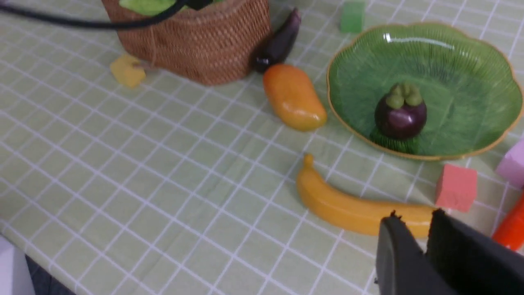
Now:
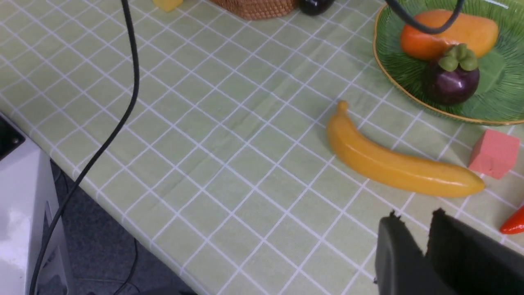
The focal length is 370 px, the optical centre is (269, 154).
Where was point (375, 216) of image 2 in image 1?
[355, 269]
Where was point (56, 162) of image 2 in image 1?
[32, 257]
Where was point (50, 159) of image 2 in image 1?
[26, 255]
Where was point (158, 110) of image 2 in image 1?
[130, 188]
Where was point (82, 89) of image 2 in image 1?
[53, 177]
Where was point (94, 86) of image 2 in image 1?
[65, 173]
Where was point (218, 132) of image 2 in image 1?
[192, 203]
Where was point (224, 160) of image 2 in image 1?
[200, 231]
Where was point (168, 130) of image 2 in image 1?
[142, 208]
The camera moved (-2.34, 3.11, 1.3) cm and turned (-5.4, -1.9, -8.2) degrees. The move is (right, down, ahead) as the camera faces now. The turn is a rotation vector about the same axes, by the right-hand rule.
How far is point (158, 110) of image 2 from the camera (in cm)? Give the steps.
In image 1: (130, 188)
Lens distortion: small
Without the rotation = (130, 188) rotated by (5.4, 1.9, 8.2) degrees = (143, 134)
Shift in y = 134 - 110 = 24 px
Pixels from centre = 134 - 154 = -20 px
Depth = (focal length * move down - pixels from centre * move ahead) / shift = (370 * 3.11 - (-20) * 1.3) / 24 = (1150.7 - (-26)) / 24 = 1176.7 / 24 = 49.0 cm
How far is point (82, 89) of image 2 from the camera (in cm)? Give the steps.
In image 1: (53, 177)
Lens distortion: small
Without the rotation = (53, 177) rotated by (5.4, 1.9, 8.2) degrees = (70, 112)
Shift in y = 112 - 89 = 23 px
Pixels from centre = 112 - 154 = -42 px
Depth = (focal length * move down - pixels from centre * move ahead) / shift = (370 * 3.11 - (-42) * 1.3) / 23 = (1150.7 - (-54.6)) / 23 = 1205.3 / 23 = 52.4 cm
